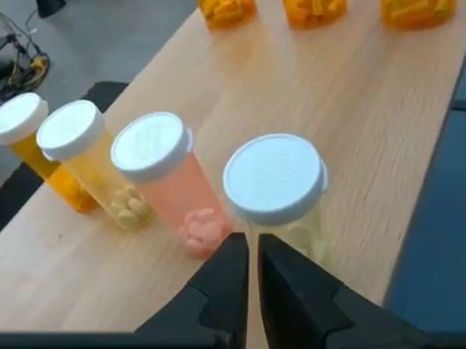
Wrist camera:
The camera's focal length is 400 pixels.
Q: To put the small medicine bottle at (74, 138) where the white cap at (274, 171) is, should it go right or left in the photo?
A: right
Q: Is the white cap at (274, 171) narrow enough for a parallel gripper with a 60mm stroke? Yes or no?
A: Yes
